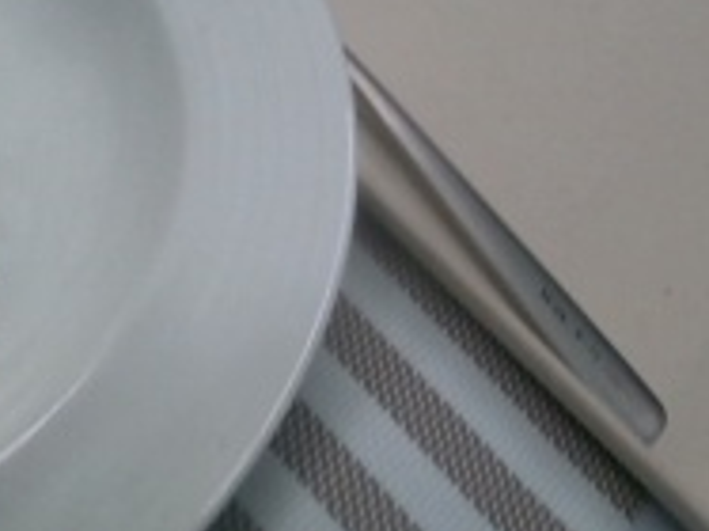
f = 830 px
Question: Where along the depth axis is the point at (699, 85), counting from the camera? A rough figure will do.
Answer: About 221 millimeters.

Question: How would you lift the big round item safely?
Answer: By its rim, keeping it level

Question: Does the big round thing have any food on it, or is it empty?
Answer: The part in view looks empty.

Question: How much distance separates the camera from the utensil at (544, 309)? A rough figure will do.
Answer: About 179 millimeters.

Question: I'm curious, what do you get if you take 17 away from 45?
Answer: Taking 17 away from 45 leaves 28.

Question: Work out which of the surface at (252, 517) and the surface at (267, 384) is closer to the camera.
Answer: The surface at (267, 384).

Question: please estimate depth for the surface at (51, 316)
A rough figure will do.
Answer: About 146 millimeters.

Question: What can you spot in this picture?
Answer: Plate, metal utensil, striped placemat, table

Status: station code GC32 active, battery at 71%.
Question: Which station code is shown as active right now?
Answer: The active station code is GC32.

